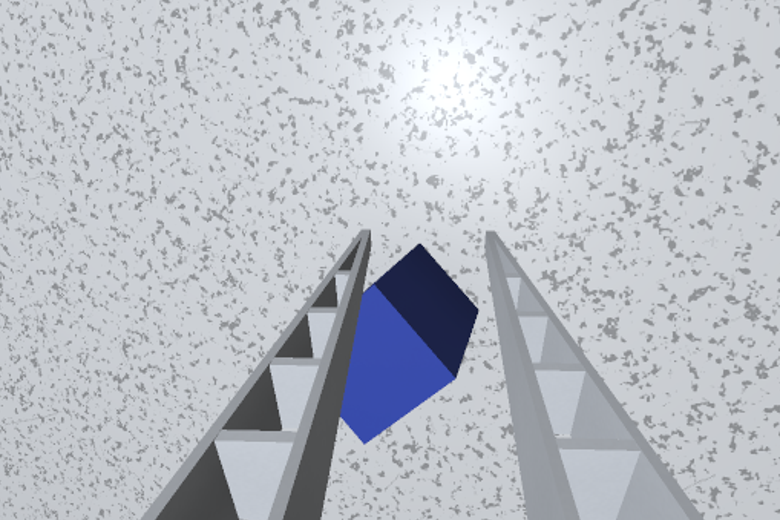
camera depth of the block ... 13cm
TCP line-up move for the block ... 1cm left, 3cm down
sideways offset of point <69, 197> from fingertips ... 18cm left
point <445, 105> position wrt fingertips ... 1cm right, 2cm up, 6cm forward
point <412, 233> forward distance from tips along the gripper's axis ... 5cm
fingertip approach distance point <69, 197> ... 9cm
